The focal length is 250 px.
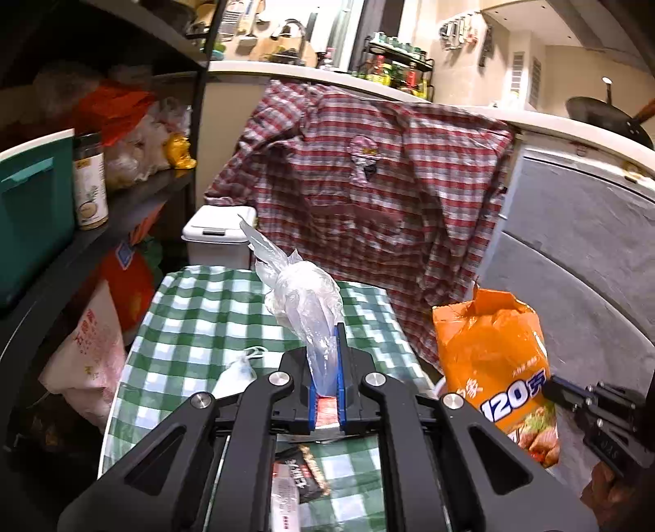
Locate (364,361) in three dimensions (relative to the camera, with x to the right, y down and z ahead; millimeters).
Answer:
(14, 37, 92)

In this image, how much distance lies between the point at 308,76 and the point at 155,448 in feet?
2.820

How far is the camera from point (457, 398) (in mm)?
65

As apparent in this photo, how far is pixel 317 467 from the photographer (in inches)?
8.60

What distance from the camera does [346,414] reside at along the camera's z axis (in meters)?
0.066

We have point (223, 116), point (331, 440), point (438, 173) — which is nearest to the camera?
point (331, 440)

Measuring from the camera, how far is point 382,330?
447 mm

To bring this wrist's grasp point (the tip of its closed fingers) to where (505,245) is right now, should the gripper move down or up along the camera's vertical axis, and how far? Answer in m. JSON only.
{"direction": "up", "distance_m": 0.085}

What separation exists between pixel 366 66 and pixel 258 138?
83.8 centimetres

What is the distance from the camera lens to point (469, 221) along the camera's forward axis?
539 millimetres

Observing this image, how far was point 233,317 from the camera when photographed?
404 millimetres

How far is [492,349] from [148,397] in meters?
0.405

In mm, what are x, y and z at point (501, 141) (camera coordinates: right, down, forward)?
(433, -312, 461)

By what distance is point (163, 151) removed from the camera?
23.24 inches

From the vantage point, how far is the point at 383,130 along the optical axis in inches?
24.81

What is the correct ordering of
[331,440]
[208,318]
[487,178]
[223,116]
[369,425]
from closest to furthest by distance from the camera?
1. [369,425]
2. [331,440]
3. [208,318]
4. [487,178]
5. [223,116]

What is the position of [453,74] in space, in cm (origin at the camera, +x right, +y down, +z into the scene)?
(62.3, -95.7, 86.5)

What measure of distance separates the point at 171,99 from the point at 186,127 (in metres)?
0.128

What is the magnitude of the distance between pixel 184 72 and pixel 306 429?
90.7cm

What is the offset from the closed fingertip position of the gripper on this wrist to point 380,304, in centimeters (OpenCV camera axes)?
(11.2, 4.7, 39.5)

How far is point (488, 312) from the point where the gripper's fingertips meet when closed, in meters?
0.191

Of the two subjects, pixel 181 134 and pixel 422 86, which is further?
pixel 422 86

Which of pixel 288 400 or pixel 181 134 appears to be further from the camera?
pixel 181 134

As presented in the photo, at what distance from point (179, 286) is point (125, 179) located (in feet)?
0.940

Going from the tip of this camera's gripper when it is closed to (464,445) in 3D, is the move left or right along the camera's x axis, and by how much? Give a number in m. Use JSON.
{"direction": "right", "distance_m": 0.035}

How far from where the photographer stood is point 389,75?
1008 mm

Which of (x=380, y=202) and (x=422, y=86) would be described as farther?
(x=422, y=86)
